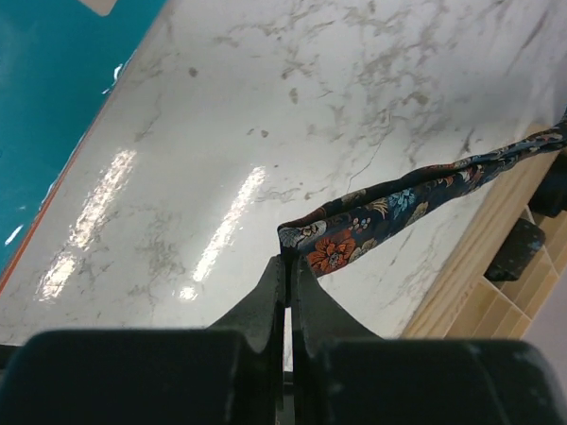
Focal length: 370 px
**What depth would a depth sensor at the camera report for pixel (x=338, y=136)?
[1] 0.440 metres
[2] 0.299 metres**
[2]

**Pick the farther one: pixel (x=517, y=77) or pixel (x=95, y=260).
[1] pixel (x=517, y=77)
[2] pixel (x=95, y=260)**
[1]

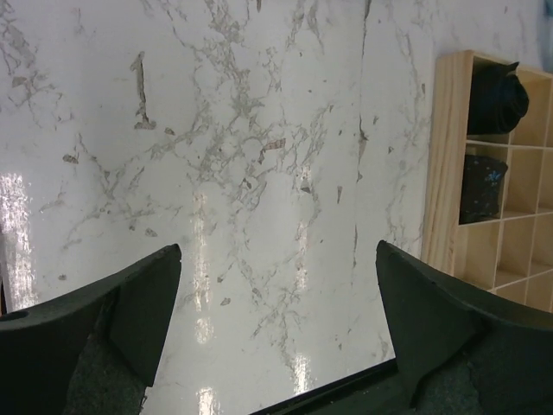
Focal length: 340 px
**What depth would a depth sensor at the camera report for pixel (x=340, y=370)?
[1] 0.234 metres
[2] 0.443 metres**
[2]

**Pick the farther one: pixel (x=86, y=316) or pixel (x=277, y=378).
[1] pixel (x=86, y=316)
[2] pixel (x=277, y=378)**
[2]

